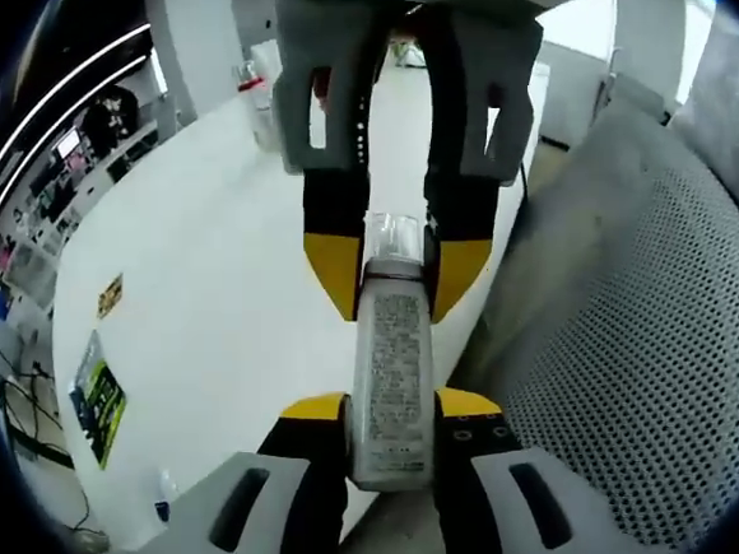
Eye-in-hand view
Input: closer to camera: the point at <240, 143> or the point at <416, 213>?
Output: point at <416, 213>
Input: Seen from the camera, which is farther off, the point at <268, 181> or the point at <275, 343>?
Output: point at <268, 181>
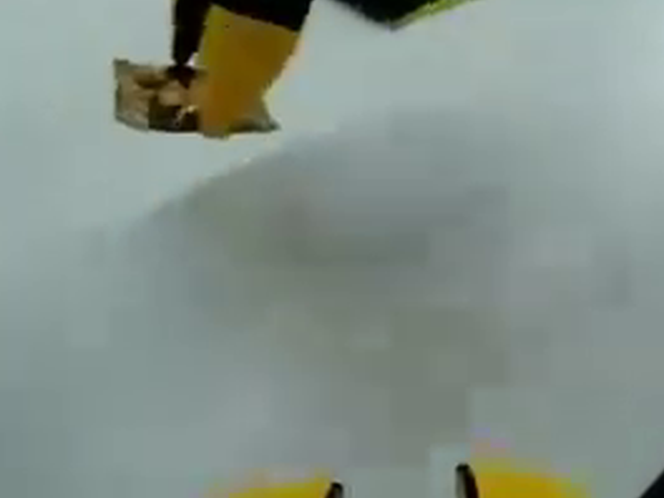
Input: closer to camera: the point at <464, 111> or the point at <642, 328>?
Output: point at <642, 328>
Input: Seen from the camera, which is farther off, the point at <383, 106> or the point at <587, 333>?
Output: point at <383, 106>
